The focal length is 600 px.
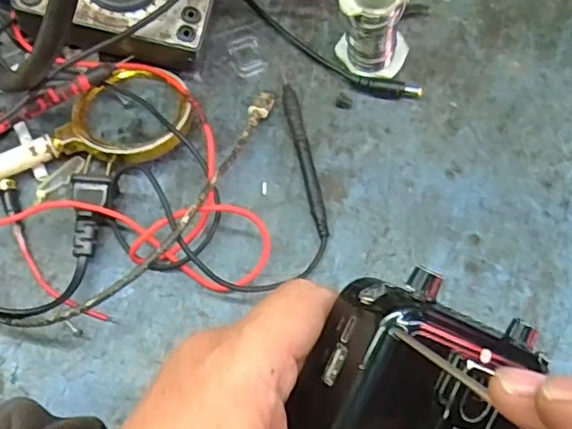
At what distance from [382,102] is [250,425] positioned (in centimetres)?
24.2

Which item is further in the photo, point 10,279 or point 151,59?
point 151,59

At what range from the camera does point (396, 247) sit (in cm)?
34.3

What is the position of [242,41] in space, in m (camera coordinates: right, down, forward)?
(-0.029, -0.113, 0.396)

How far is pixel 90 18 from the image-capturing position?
34.5 centimetres

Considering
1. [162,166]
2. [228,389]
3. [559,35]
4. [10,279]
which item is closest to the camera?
[228,389]

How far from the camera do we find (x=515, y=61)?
39.8 centimetres

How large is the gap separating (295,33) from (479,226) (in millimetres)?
173

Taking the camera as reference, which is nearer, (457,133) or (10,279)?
(10,279)

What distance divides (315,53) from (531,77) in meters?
0.142

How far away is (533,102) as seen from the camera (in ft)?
1.269

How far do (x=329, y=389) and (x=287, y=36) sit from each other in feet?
0.831

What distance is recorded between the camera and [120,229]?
1.109 feet

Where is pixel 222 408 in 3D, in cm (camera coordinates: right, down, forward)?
(-2.1, 6.4, 20.0)

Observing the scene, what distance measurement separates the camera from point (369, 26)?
350mm

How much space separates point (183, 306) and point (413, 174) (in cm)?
15.5

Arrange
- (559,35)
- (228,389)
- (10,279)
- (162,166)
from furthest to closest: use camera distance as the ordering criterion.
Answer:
(559,35) → (162,166) → (10,279) → (228,389)

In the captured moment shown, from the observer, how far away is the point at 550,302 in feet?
1.089

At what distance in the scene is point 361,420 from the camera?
8.47 inches

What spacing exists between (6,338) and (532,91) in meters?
0.345

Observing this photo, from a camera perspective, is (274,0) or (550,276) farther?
(274,0)

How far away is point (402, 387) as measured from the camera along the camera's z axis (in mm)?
218

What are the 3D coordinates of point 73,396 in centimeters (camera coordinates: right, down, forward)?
(-10.7, 9.1, 30.3)
